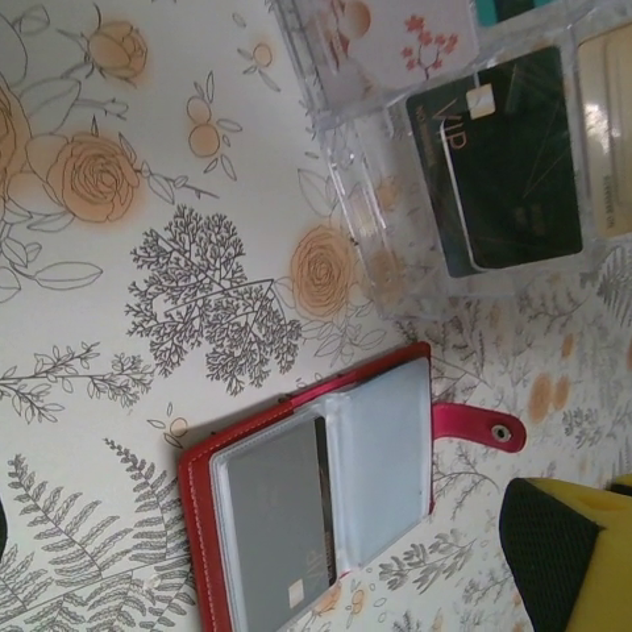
quick one: wrist camera frame, up or down for the fingers to point at the black card at [490, 131]
Answer: Up
Am I closer to the grey credit card at [279, 533] or to the red cover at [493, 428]?
Answer: The grey credit card
Tell me how far into the scene the black card at [490, 131] sits, measured from the camera.
Answer: 0.20m
The black card at [490, 131] sideways from the fingers: how far?
Answer: Right 0.10m
